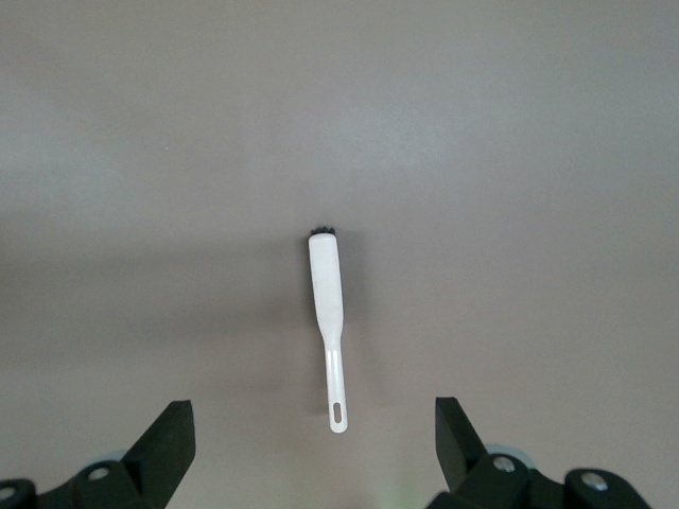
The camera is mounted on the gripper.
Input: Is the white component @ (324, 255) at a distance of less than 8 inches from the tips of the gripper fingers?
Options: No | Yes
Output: No
